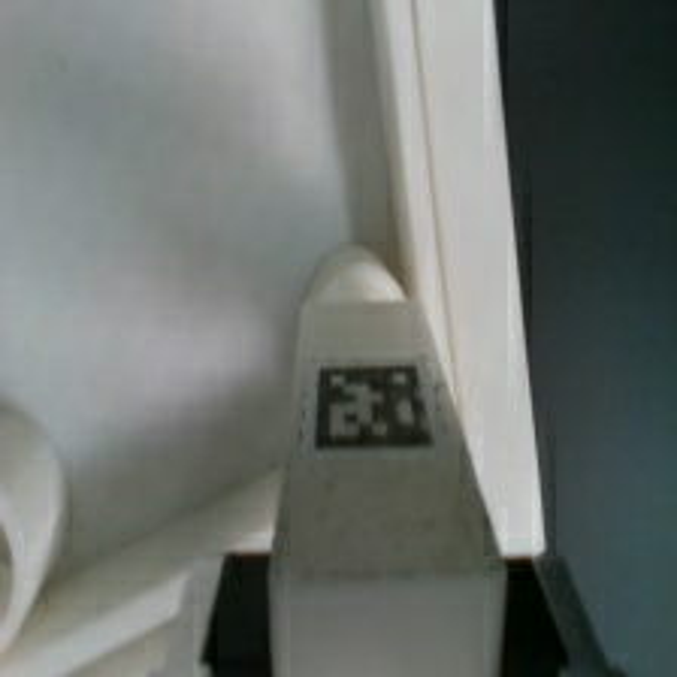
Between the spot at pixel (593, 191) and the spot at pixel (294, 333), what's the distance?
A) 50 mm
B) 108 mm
B
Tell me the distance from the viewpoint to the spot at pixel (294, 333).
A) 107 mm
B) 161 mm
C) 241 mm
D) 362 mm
B
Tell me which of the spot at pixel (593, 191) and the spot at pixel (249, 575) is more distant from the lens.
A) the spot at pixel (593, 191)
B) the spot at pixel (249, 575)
A
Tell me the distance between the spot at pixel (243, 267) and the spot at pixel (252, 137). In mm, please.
24 mm
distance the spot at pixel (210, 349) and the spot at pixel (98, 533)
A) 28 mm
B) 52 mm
B
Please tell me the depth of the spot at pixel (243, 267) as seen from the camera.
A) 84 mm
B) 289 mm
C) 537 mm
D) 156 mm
D
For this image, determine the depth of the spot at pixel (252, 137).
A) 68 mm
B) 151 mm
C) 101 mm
B
